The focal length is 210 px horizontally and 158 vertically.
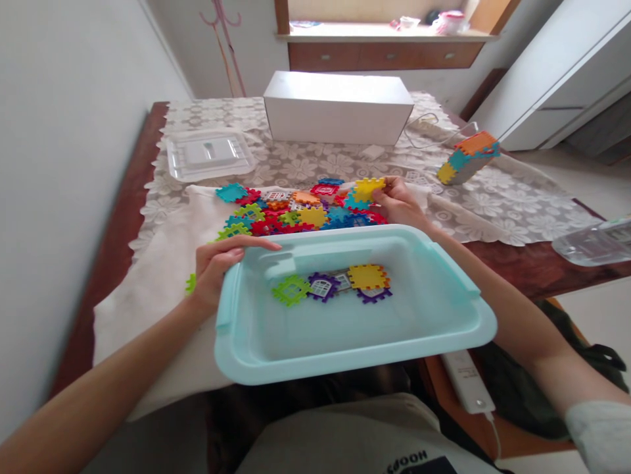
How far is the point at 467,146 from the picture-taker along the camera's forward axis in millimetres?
401

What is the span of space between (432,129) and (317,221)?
57.2 centimetres

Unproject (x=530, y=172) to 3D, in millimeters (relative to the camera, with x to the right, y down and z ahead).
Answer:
(554, -219, 513)

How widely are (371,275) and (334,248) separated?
0.291ft

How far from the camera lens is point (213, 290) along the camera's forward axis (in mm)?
218

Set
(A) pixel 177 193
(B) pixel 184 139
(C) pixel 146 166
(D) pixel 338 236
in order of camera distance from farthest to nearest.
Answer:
(B) pixel 184 139 → (C) pixel 146 166 → (A) pixel 177 193 → (D) pixel 338 236

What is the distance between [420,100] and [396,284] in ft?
3.079

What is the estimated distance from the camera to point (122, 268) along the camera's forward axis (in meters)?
0.360

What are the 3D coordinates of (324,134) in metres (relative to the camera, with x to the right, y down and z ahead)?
(0.027, -0.369, 0.555)

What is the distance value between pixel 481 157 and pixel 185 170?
632 millimetres

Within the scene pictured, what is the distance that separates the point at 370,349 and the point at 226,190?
40.9 centimetres

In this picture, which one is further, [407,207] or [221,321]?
[407,207]

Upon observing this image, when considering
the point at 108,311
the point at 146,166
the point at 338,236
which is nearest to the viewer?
the point at 338,236

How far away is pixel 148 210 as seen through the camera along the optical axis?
16.61 inches

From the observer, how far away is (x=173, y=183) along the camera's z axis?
0.466 meters

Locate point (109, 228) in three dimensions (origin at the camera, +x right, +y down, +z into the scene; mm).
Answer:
(-391, -21, 408)

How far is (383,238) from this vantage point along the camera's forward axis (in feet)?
0.956

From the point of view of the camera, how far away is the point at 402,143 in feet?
1.909

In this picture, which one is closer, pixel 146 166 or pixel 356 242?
pixel 356 242

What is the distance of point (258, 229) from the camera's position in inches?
14.45

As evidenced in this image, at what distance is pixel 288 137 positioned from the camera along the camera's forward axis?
1.876 ft

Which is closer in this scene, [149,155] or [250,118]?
[149,155]

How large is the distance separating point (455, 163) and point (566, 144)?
3000 millimetres
